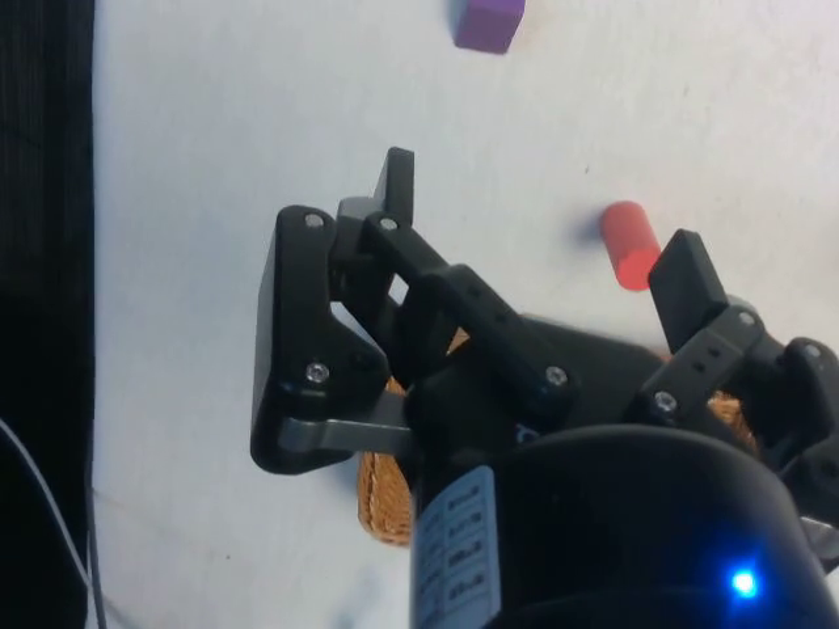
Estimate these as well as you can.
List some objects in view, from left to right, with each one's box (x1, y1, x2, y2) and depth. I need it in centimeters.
brown wicker basket: [358, 381, 756, 546]; 58.7 cm
red cylinder: [600, 200, 661, 291]; 46.8 cm

